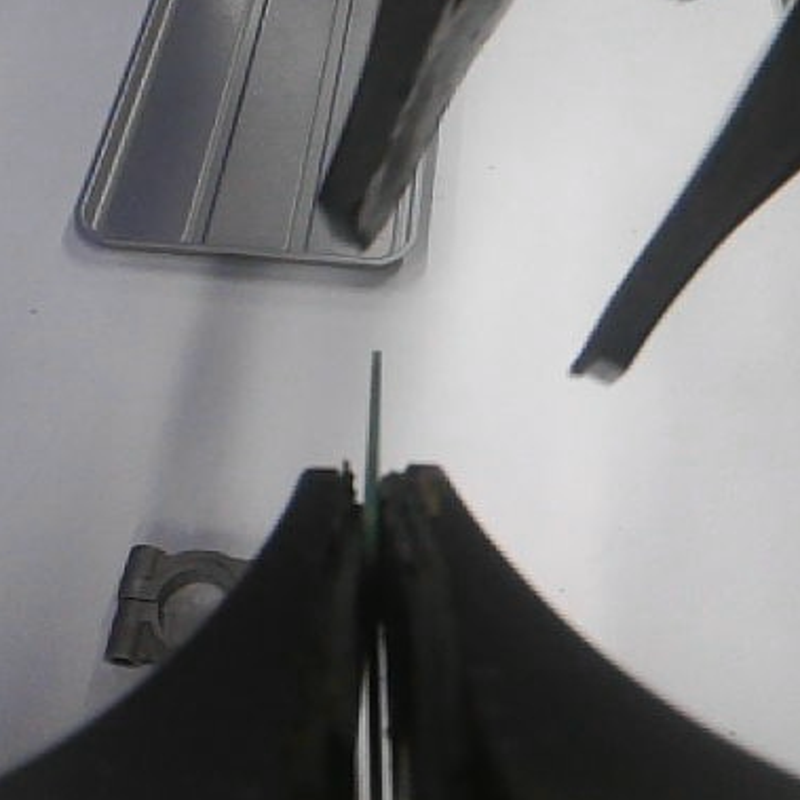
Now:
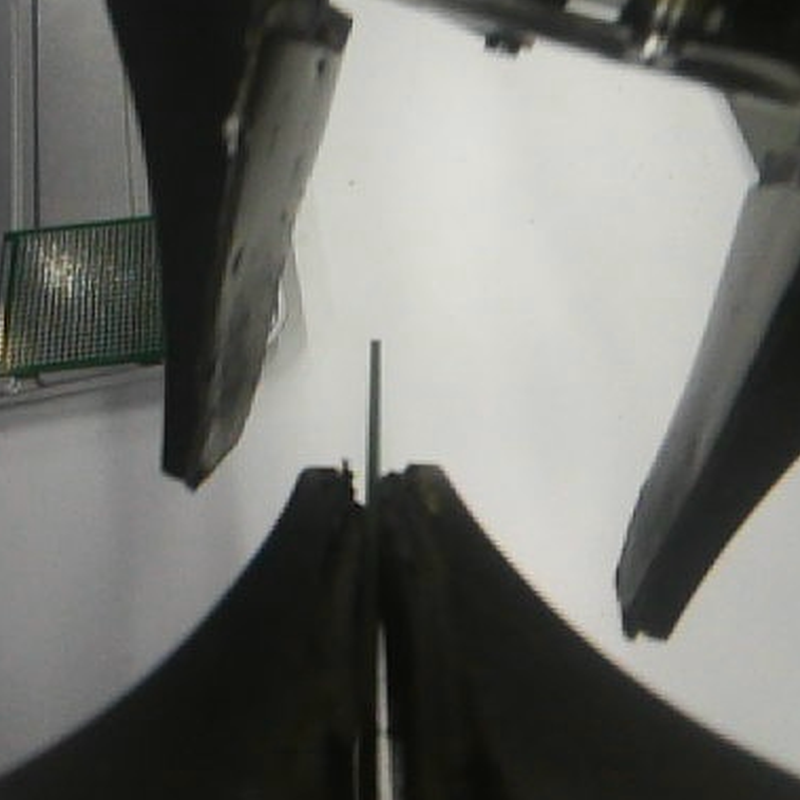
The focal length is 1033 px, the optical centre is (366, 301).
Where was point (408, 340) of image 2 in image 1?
[507, 292]
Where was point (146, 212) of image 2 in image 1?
[320, 147]
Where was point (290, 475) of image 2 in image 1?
[385, 363]
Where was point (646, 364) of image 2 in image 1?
[701, 358]
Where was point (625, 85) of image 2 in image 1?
hidden
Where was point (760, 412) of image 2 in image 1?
moved
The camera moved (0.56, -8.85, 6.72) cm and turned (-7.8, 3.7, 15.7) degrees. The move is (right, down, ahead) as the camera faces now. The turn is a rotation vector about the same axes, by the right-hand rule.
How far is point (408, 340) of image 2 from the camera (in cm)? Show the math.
Same point in image 1: (507, 292)
Lens distortion: small
Corrected for the turn = (507, 292) rotated by (7.8, -3.7, -15.7) degrees = (415, 123)
Parallax in y = 123 - 340 = -217 px
Pixels from centre = 123 - 301 = -178 px
Depth = (focal length × move down - pixels from centre × move ahead) / parallax = (1033 × (-8.85) - (-178) × 6.72) / (-217) = (-9142.05 - (-1196.16)) / (-217) = -7945.89 / (-217) = 36.6 cm
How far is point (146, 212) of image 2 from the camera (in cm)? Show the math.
Same point in image 1: (320, 147)
Lens distortion: small
Corrected for the turn = (320, 147) rotated by (7.8, -3.7, -15.7) degrees = (190, 28)
Parallax in y = 28 - 212 = -184 px
Pixels from centre = 28 - 301 = -273 px
Depth = (focal length × move down - pixels from centre × move ahead) / parallax = (1033 × (-8.85) - (-273) × 6.72) / (-184) = (-9142.05 - (-1834.56)) / (-184) = -7307.49 / (-184) = 39.7 cm
